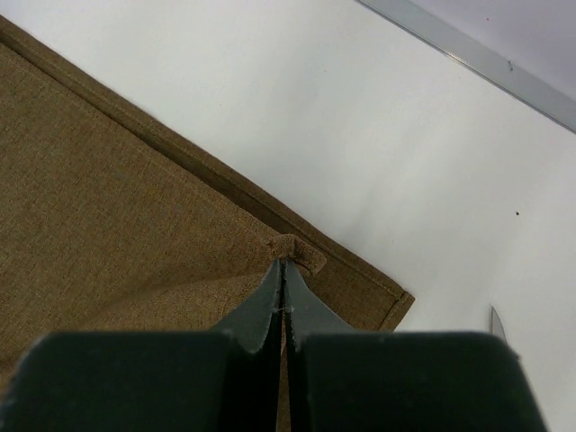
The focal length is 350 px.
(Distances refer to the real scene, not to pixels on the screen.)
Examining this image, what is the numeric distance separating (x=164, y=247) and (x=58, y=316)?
3.49 inches

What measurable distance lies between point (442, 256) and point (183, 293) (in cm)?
19.5

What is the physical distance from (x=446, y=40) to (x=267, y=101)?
0.158 metres

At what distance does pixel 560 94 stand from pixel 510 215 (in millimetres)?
115

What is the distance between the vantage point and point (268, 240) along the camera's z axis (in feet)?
0.843

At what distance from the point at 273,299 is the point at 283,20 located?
0.814 feet

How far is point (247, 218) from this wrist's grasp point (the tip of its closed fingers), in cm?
11.4

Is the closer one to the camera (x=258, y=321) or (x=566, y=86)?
(x=258, y=321)

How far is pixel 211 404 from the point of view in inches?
1.21

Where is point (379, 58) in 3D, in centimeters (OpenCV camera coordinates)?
(7.3, -12.5, 27.5)

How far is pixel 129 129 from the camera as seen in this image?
10.33 inches

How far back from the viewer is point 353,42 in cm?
27.6

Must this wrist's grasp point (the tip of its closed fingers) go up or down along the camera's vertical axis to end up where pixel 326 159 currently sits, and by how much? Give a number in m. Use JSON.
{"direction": "up", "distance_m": 0.064}

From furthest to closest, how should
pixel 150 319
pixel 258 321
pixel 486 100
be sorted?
pixel 486 100 → pixel 150 319 → pixel 258 321

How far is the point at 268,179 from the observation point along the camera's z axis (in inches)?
10.40

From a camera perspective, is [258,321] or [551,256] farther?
[551,256]

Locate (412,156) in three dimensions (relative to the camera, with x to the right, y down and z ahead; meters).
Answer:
(0.097, -0.047, 0.270)

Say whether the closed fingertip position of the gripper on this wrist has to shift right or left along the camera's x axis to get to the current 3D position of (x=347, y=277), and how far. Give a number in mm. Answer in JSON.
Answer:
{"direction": "right", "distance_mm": 47}

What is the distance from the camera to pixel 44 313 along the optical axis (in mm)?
249

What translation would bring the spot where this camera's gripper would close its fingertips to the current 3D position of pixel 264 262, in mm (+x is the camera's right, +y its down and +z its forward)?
(-14, 13, 109)

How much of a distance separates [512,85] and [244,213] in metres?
0.243

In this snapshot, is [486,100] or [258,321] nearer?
[258,321]

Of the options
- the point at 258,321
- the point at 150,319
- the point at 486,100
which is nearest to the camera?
the point at 258,321

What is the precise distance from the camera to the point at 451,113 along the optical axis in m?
0.274

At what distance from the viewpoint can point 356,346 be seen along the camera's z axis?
0.033 meters

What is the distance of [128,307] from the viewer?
0.827ft

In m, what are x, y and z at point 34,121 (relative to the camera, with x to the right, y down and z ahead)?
(-0.187, -0.071, 0.259)
